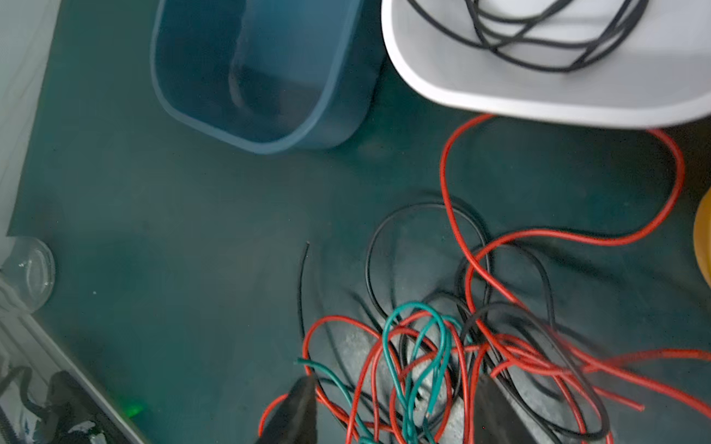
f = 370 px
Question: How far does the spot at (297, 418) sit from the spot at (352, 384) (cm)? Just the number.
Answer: 19.9

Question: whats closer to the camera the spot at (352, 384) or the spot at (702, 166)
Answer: spot at (702, 166)

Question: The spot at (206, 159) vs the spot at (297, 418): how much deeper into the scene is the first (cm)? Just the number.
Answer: 25.9

